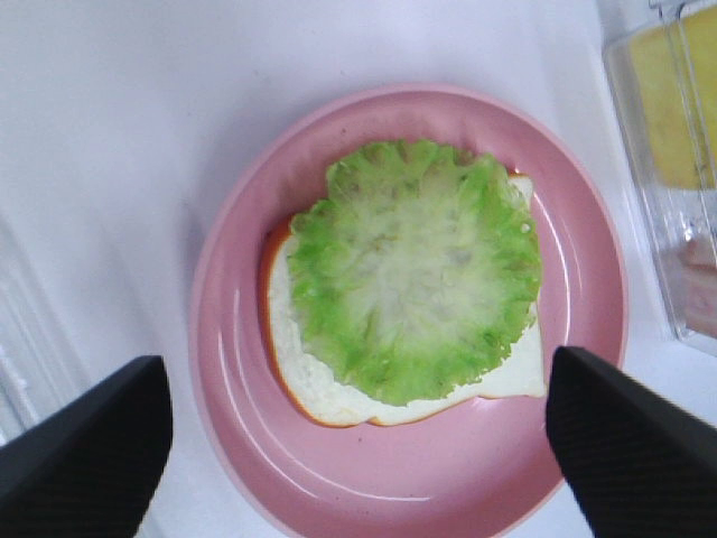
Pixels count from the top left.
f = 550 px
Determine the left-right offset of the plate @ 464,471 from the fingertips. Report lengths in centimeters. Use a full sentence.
In the left-right direction, the plate @ 464,471 is displaced from the claw by 5.6 centimeters to the right.
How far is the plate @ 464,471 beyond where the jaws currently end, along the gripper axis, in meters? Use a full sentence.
Along the gripper's pointing direction, the plate @ 464,471 lies ahead of the fingertips by 0.119 meters.
